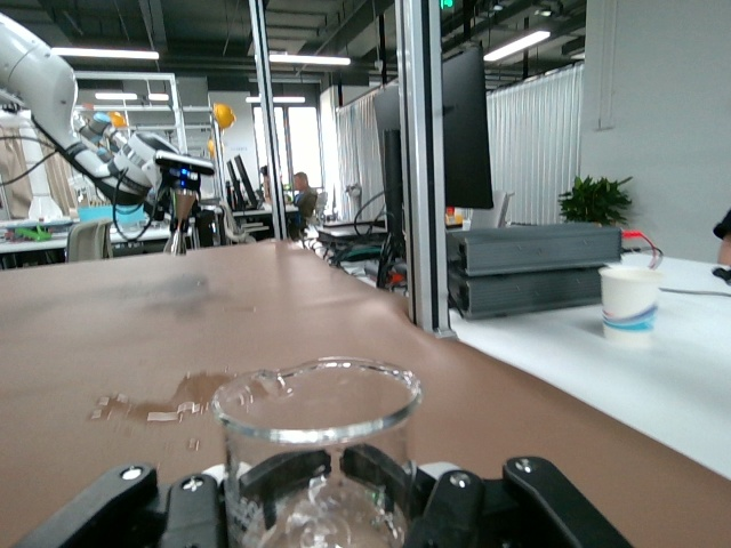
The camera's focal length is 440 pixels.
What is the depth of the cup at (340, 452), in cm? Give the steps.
Actual span ≈ 4.6 cm
Edges: (226, 452), (408, 452)
Span in pixels = 408 - 226 = 182 px
Distance from the camera = focal length · actual span / span in pixels = 440 · 4.6 / 182 = 11.1 cm
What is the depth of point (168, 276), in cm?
111.0
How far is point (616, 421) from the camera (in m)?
0.356
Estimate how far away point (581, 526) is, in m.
0.082
